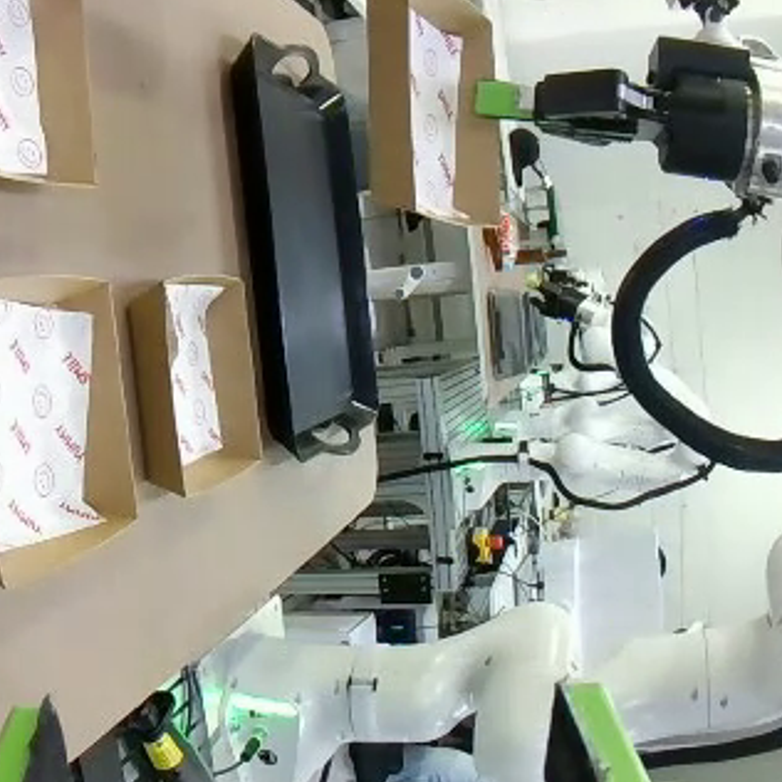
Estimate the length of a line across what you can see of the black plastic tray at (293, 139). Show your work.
Real span ≈ 41.5 cm
Edges: (285, 47), (326, 451)
Span in the image = √((326 − 285)² + (451 − 47)²) = 406 px
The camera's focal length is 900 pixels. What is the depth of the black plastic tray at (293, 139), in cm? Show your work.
Depth = focal length × real span ÷ span in the image = 900 × 41.5 ÷ 406 = 92.0 cm
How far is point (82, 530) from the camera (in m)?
0.498
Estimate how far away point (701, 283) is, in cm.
404.5
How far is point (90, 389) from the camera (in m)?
0.522
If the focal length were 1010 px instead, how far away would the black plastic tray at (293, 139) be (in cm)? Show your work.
Depth = focal length × real span ÷ span in the image = 1010 × 41.5 ÷ 406 = 103.2 cm
